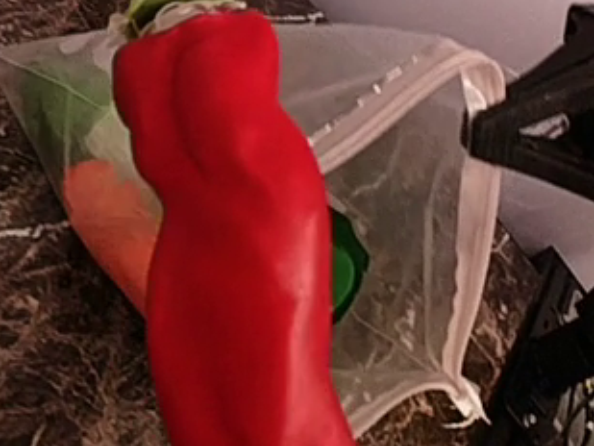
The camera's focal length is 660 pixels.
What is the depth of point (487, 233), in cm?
25.0
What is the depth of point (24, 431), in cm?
32.3
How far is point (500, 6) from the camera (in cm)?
70.8
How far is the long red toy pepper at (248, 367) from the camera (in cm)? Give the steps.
True size ≈ 2.2 cm
Edge pixels: (156, 382), (329, 355)
Size in the image = √((329 − 156)² + (382 − 355)²) = 175 px
Distance = focal length × true size / size in the image = 660 × 2.2 / 175 = 8.3 cm
